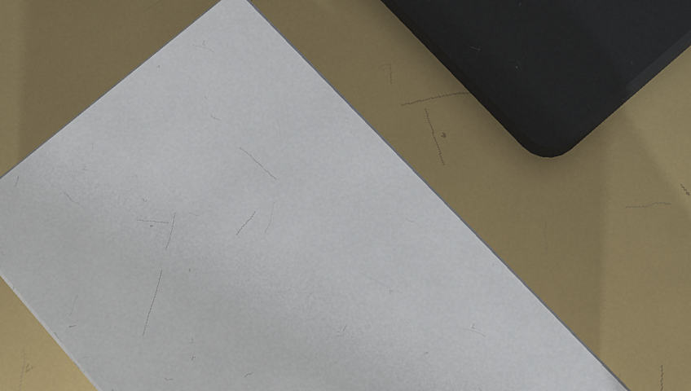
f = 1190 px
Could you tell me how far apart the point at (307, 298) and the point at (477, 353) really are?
3.8 cm

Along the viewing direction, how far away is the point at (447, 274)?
25.9 cm

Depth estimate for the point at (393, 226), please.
26.2 cm

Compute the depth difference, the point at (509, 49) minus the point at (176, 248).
5.9 cm

